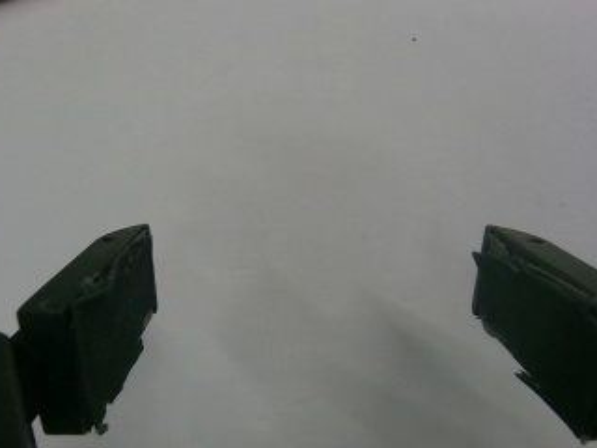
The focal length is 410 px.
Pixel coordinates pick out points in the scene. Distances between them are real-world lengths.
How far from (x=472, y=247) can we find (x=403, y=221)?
0.082 ft

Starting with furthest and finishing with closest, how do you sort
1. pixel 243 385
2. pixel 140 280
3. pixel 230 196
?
1. pixel 230 196
2. pixel 243 385
3. pixel 140 280

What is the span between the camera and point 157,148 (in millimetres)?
161

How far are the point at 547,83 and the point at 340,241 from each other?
130mm

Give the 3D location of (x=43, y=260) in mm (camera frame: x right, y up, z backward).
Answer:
(-87, -13, -134)

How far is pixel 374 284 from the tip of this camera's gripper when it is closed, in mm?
35

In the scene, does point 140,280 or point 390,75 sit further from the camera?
point 390,75

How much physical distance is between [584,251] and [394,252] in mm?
68

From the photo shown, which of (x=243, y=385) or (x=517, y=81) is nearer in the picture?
(x=243, y=385)

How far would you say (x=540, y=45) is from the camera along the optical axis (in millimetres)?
203

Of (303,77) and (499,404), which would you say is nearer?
(499,404)

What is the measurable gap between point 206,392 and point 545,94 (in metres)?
0.187

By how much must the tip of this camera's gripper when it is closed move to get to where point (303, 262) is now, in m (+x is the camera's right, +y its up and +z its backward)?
(-0.002, -0.007, -0.026)

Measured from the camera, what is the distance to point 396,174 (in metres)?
0.159

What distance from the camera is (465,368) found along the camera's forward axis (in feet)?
0.409

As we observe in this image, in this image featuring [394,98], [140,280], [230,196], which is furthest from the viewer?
[394,98]

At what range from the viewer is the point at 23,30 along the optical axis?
19.8 cm

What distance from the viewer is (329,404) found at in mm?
118

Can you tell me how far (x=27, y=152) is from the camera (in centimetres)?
15.8

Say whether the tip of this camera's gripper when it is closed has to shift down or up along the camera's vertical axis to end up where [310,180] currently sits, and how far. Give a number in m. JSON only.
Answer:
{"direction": "up", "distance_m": 0.023}

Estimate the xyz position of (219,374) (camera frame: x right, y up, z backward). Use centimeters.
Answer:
(-2.4, -4.5, -12.0)

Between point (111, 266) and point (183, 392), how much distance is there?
0.060 m

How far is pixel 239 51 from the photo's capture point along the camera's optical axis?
0.193 m

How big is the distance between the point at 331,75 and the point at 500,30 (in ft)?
0.308

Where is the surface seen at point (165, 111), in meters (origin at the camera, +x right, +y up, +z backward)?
(-0.057, 0.049, -0.171)

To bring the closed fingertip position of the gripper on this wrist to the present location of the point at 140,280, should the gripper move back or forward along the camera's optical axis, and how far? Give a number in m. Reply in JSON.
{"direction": "back", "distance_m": 0.028}

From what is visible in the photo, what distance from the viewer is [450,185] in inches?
6.20
